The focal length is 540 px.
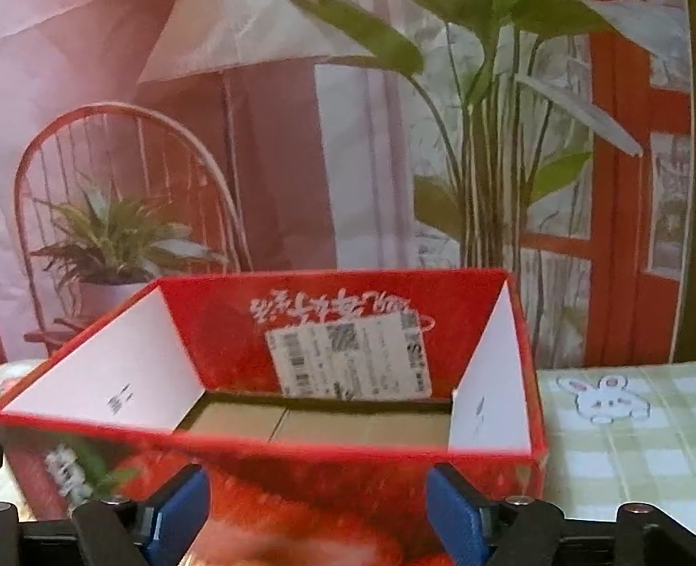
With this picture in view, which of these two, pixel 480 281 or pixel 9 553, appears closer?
pixel 9 553

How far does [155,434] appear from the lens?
23.3 cm

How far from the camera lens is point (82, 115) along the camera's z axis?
25.33 inches

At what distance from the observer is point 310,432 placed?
0.437 metres

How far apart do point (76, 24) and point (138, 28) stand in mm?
107

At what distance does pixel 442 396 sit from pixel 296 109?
0.335m

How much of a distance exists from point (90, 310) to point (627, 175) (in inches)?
28.86

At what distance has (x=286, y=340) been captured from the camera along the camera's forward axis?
0.456 metres

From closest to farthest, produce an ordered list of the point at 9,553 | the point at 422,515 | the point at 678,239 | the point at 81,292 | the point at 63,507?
1. the point at 9,553
2. the point at 422,515
3. the point at 63,507
4. the point at 678,239
5. the point at 81,292

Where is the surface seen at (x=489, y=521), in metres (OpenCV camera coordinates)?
(0.027, 0.043, 0.092)

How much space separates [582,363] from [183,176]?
0.509 meters

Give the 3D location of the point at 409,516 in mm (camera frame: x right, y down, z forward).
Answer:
(27, 99, 217)

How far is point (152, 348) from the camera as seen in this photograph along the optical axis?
0.441 m

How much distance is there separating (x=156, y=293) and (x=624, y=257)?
46.2 centimetres

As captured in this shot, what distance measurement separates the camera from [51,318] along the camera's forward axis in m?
0.796

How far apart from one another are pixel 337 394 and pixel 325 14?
14.97 inches

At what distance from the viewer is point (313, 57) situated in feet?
1.776

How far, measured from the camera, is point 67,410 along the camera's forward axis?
1.085ft

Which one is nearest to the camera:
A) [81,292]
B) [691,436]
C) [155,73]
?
[691,436]

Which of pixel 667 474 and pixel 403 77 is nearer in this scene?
pixel 667 474

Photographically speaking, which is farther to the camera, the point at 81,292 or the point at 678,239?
the point at 81,292

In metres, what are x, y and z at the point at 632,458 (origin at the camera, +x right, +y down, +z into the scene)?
(0.221, 0.128, 0.364)

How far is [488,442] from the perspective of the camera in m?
0.278
